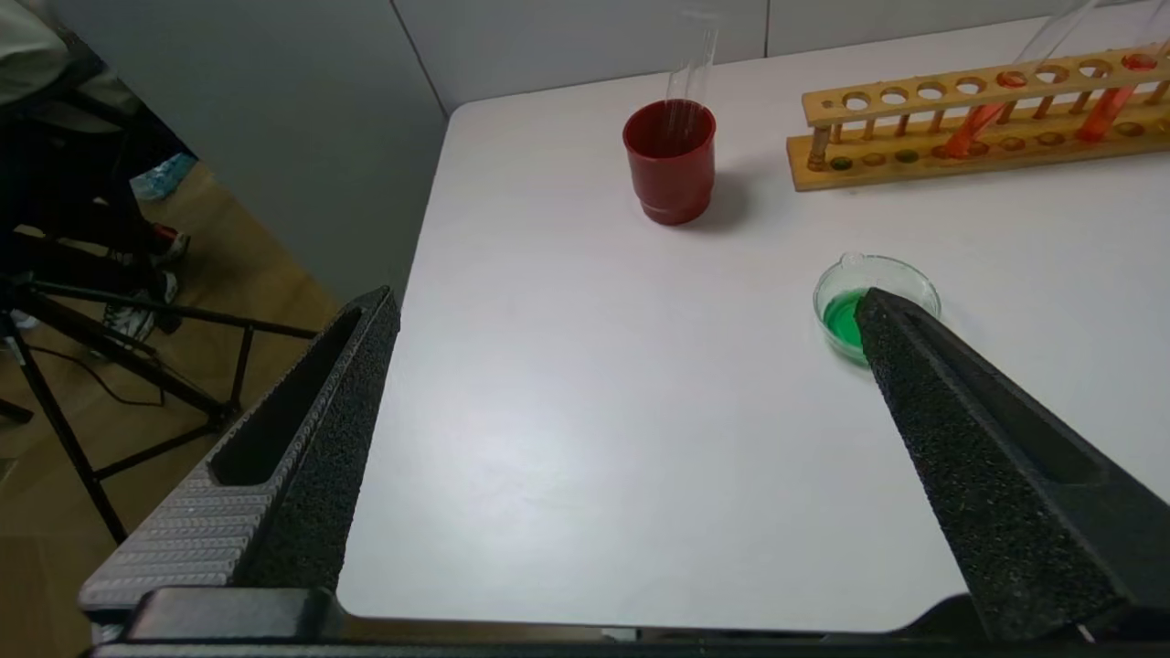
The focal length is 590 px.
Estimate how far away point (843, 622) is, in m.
0.374
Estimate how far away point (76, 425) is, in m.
1.668
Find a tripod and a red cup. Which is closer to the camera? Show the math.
Tripod: pixel (107, 344), depth ≈ 124.9 cm
Red cup: pixel (672, 163), depth ≈ 50.3 cm
Compare the depths: 50.3 < 124.9
Closer to the camera: red cup
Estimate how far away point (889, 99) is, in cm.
60.1
